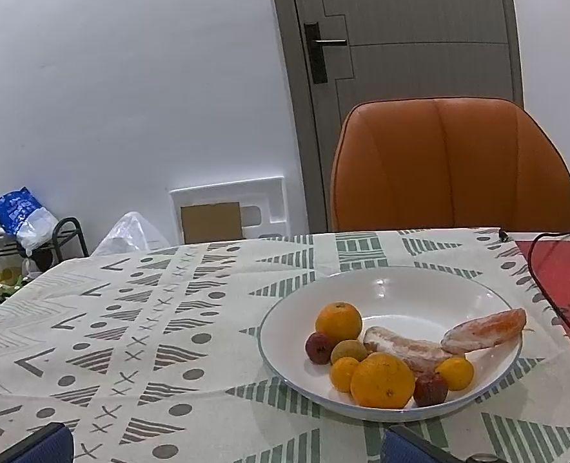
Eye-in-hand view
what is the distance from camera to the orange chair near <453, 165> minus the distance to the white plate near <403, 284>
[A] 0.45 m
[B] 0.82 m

A

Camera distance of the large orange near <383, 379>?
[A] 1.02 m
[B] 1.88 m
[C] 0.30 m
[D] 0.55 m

C

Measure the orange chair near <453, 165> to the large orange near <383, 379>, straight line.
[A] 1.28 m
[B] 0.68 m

B

